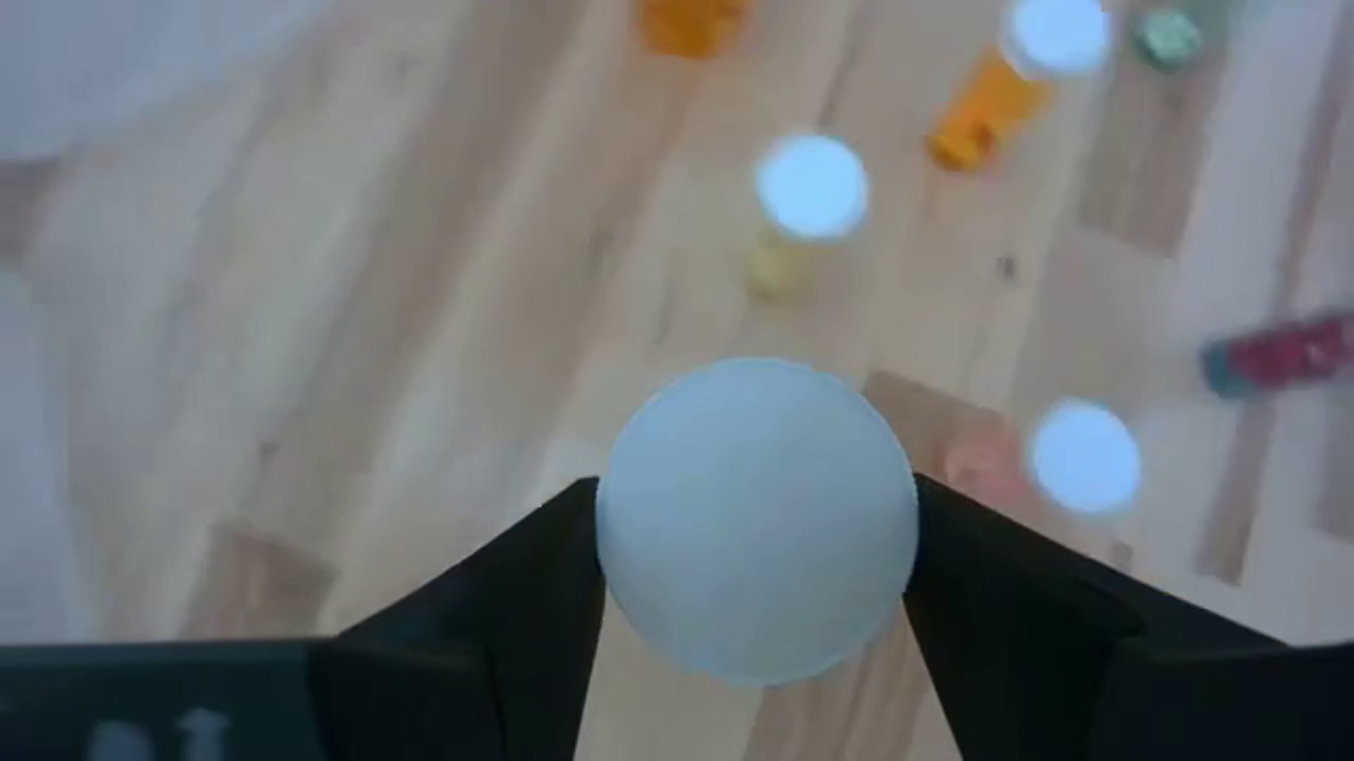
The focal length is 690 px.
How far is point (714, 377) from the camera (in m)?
0.098
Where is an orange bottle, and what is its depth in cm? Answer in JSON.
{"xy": [1054, 30], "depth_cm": 17.8}
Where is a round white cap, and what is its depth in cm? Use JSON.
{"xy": [758, 487], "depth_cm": 9.4}
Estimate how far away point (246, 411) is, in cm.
21.0
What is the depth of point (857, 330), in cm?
22.6
